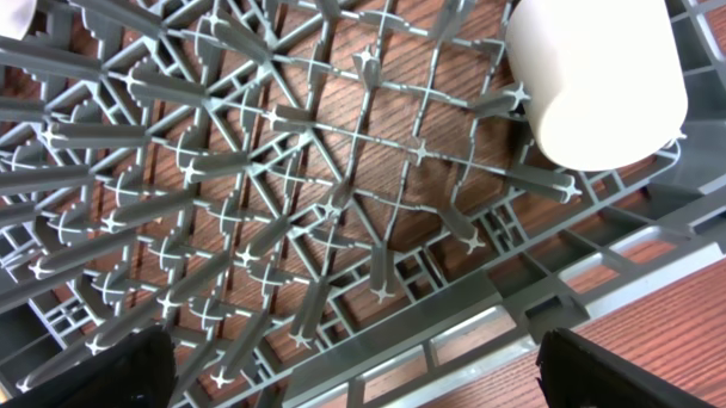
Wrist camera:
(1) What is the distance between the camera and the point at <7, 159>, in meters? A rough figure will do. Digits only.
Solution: 0.27
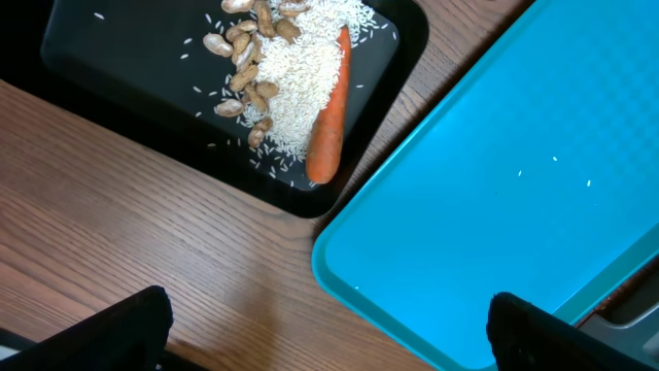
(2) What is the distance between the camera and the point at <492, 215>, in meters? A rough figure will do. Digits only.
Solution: 0.34
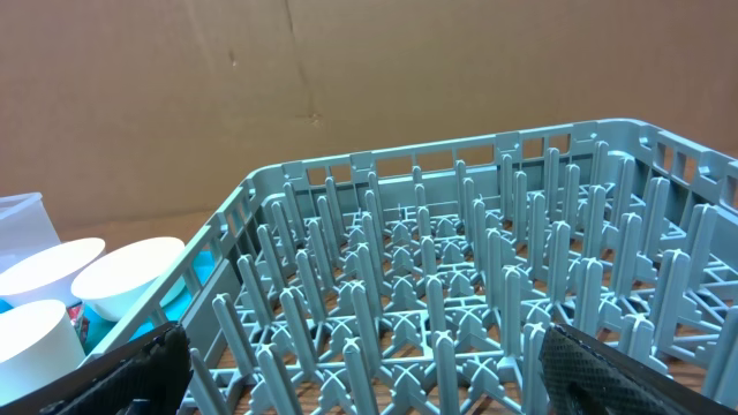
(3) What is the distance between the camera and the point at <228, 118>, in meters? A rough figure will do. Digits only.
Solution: 0.60
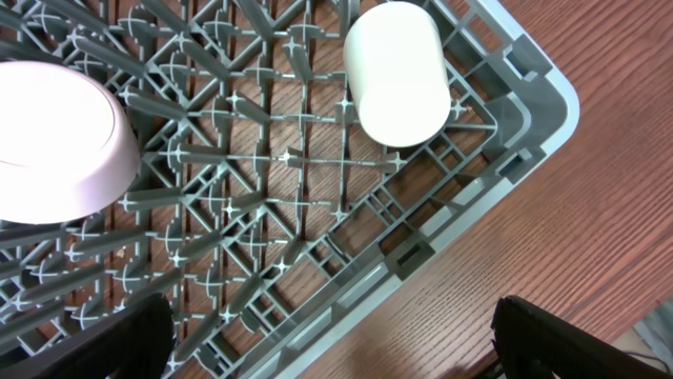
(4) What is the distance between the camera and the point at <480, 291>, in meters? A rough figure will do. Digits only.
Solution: 0.33
